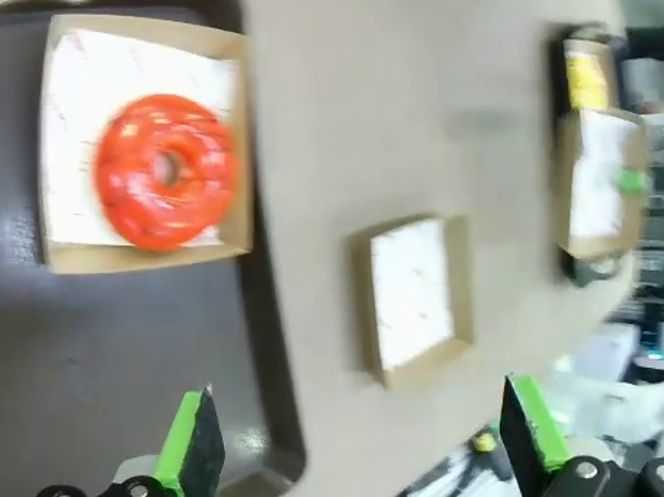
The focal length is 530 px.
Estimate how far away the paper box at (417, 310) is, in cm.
51.7
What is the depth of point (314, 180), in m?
0.43
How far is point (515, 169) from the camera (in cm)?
65.1
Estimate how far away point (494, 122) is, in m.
0.61
